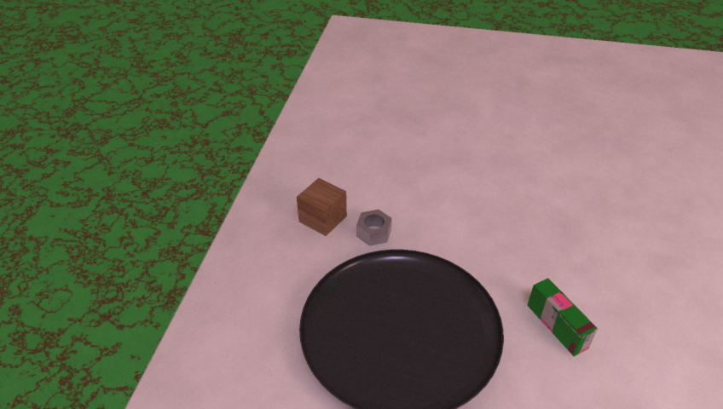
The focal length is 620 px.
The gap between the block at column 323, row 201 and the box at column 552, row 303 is 0.203 meters.
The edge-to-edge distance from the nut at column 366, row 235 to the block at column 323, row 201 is 0.019 meters.
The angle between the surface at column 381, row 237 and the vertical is 0 degrees.
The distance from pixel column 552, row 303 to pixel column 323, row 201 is 0.235 meters.
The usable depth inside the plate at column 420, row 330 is 0.011 meters.
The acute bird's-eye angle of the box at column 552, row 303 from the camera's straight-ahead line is 28 degrees.
